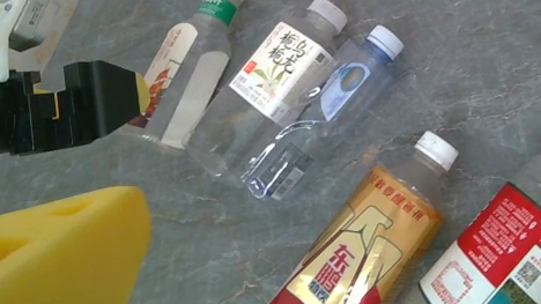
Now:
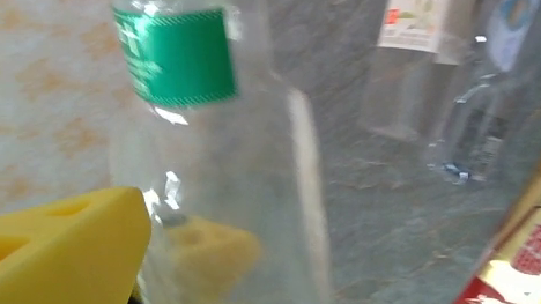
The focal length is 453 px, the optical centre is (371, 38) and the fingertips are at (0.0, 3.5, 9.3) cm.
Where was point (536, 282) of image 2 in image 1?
[330, 290]
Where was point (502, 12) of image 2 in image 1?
[340, 74]
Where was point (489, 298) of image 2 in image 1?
out of view
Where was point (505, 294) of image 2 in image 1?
[305, 300]
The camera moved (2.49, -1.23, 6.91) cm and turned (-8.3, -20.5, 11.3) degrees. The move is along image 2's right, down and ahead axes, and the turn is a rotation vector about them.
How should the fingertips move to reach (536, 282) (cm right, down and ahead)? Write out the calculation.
Same point in image 1: (330, 290)
Lens distortion: small
Without the rotation = (330, 290) rotated by (8.3, 20.5, -11.3) degrees = (536, 207)
Parallax in y = 207 − 282 = -75 px
Pixels from centre = 207 − 38 = 169 px
Depth = (focal length × move down − pixels from centre × move ahead) ÷ parallax = (453 × (-1.23) − 169 × 6.91) ÷ (-75) = (-557.19 − 1167.79) ÷ (-75) = -1724.98 ÷ (-75) = 23.0 cm
Right of the camera ≈ 8.6 cm
Down from the camera ≈ 12.5 cm
From the fingertips = (right, down, depth) − fingertips = (8.6, 12.5, 23.0) − (0.0, 3.5, 9.3) = (8.6, 9.0, 13.7) cm
Would closing now pinch that exact spot? no
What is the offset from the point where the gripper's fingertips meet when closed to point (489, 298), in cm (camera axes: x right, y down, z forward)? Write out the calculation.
Same point in image 1: out of view, so can't triangulate
Depth ≈ 24.4 cm
Right of the camera = (x − centre x) × depth ÷ focal length = (489 − 371) × 24.4 ÷ 453 = 6.4 cm
Down from the camera = (y − centre y) × depth ÷ focal length = (298 − 38) × 24.4 ÷ 453 = 14.0 cm
From the fingertips = (right, down, depth) − fingertips = (6.4, 14.0, 24.4) − (0.0, 3.5, 9.3) = (6.4, 10.5, 15.1) cm
Would closing now pinch that exact spot? no
